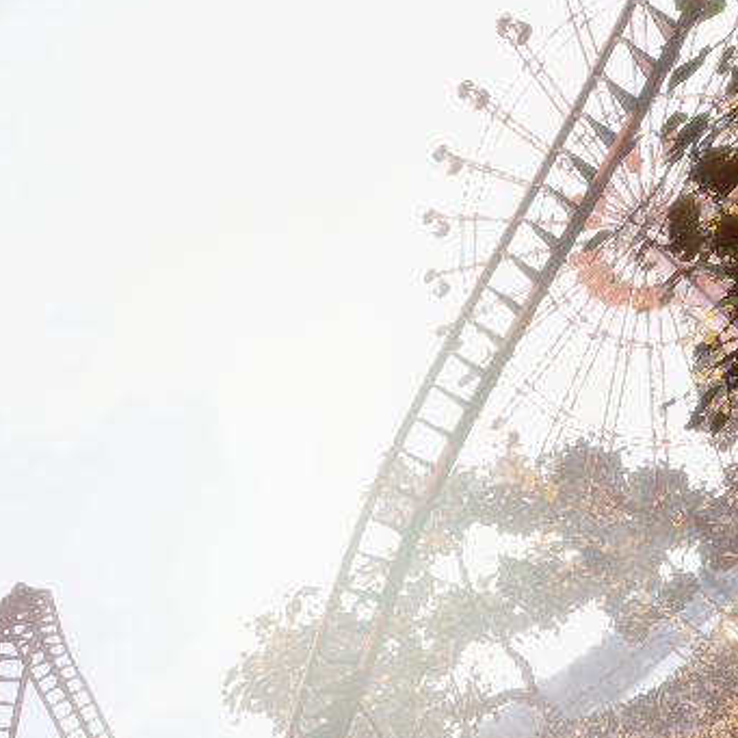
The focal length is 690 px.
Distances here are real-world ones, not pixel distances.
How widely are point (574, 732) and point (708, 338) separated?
61.3 meters

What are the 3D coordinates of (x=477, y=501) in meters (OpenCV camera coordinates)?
(10.85, 14.40, 72.88)

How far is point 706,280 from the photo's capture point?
55546mm

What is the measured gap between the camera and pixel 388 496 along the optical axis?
76.1 metres

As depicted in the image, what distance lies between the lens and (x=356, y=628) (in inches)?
662

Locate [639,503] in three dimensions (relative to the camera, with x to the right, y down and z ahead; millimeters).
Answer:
(29412, 15708, 79567)

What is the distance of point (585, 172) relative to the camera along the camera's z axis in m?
18.6

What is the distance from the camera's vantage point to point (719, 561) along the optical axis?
7987cm

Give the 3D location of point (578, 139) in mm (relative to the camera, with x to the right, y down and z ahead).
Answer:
(15481, -16766, 59076)

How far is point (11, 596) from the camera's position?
26.0 m

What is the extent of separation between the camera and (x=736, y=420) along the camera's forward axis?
63136 mm

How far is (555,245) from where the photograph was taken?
61.0ft

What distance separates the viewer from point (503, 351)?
59.6 ft
